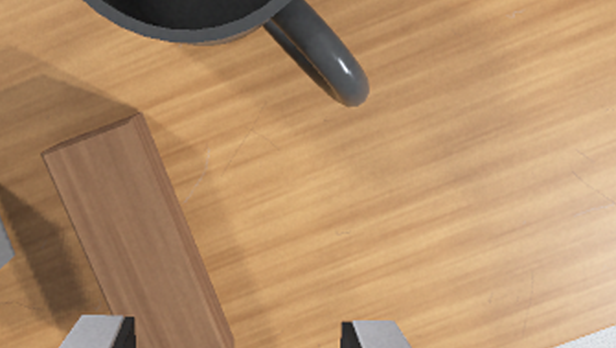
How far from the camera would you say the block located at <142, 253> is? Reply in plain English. Its depth is about 21.2 cm.
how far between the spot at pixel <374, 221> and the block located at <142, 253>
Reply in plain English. Around 9.1 cm.
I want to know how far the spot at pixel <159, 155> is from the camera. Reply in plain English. 23.0 cm or so.
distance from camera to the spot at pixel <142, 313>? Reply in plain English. Around 21.7 cm.
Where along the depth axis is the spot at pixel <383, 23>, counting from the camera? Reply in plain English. Roughly 23.4 cm from the viewpoint.
